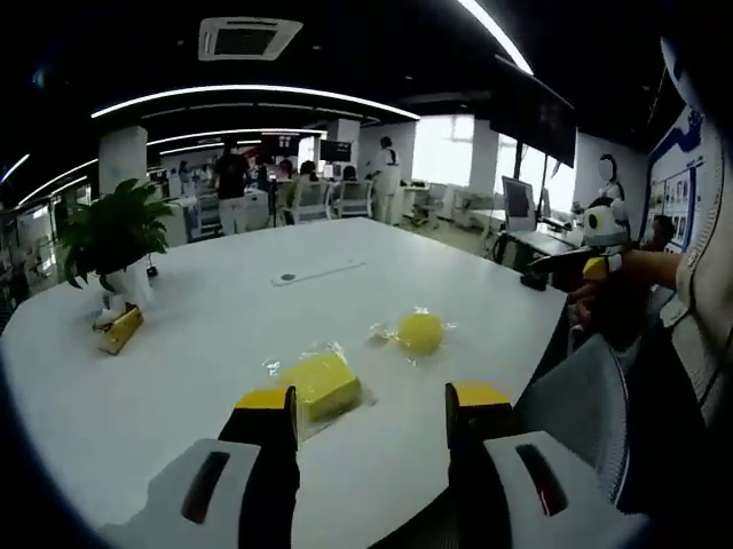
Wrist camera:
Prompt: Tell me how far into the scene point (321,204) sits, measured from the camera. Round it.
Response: The image puts point (321,204) at a depth of 2.9 m.

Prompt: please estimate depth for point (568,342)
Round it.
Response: Point (568,342) is at a depth of 0.7 m.

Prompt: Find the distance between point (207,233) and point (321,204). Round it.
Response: A straight line from point (207,233) to point (321,204) would be 1.6 m long.

